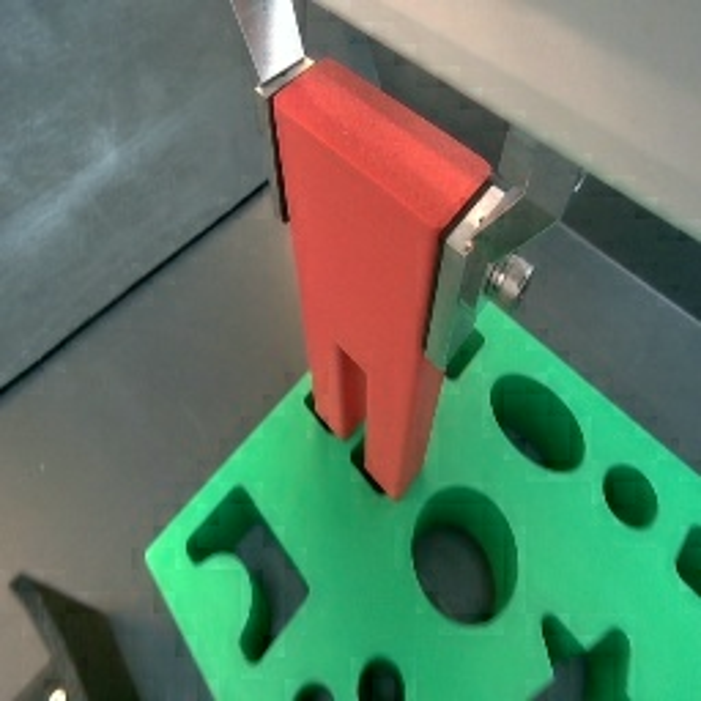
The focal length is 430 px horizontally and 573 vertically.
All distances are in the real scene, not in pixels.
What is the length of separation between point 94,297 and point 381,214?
330 mm

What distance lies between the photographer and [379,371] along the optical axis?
0.524 feet

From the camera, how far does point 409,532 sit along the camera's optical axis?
0.726 feet

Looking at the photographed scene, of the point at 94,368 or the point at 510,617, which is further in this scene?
the point at 94,368

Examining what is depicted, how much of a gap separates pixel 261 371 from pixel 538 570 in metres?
0.211

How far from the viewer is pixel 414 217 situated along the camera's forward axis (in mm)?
103

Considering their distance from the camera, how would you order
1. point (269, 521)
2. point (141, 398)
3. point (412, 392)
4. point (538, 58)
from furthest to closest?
point (141, 398) > point (269, 521) > point (412, 392) > point (538, 58)

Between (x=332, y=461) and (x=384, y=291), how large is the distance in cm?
12.8

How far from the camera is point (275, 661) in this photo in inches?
7.85

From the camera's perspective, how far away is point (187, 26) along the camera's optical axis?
38.9 centimetres

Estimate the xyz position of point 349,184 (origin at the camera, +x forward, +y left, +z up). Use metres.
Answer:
(0.116, -0.002, 0.034)

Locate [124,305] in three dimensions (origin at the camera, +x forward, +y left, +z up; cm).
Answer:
(36.7, 18.8, 2.9)

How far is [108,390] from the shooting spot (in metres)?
0.330

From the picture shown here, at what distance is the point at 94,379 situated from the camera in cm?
33.5

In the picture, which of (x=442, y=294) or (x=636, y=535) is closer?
(x=442, y=294)

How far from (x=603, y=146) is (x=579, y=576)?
191 mm

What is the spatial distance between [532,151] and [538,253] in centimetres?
30.9

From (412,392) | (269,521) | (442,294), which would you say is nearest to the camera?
(442,294)

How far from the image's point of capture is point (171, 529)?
230mm

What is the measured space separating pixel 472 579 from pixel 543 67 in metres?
0.236

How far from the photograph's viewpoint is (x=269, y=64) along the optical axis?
0.417ft

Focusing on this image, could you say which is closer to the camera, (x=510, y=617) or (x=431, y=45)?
(x=431, y=45)

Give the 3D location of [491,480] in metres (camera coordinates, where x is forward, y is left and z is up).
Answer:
(0.230, -0.080, -0.053)
